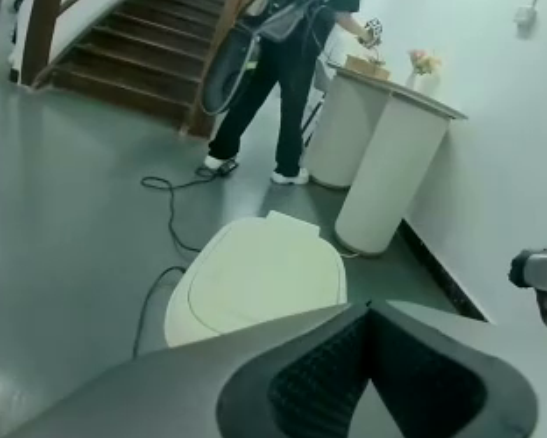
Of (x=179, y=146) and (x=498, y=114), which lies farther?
(x=179, y=146)

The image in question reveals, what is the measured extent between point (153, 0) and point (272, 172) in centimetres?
248.7

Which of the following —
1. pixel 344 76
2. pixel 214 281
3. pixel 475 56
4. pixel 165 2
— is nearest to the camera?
pixel 214 281

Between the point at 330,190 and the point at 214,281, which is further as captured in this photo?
the point at 330,190

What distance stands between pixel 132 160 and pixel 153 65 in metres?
1.092

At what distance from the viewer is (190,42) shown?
2.210m

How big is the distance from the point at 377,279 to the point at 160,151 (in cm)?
135.1

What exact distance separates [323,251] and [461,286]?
900 millimetres

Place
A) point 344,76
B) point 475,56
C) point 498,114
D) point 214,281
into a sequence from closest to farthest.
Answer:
point 214,281, point 498,114, point 475,56, point 344,76

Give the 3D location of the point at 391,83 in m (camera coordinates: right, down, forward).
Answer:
(0.409, -0.498, 0.813)

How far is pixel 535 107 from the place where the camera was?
2.061 feet

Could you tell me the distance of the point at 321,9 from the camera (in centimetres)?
102.2

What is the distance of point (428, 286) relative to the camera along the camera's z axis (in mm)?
1095

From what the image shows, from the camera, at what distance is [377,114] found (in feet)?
4.737

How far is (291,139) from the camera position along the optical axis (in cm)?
149.9

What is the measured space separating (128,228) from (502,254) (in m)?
1.409

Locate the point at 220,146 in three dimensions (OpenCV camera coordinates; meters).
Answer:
(-0.315, -0.403, 1.535)

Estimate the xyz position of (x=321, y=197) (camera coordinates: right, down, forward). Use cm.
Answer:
(28.8, -13.1, 161.6)

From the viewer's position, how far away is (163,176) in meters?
1.355

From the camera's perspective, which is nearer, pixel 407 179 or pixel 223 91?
pixel 407 179

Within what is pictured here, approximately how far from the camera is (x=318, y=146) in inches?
66.48

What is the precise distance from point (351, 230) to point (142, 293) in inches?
33.94

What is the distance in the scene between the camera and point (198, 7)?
248.3cm
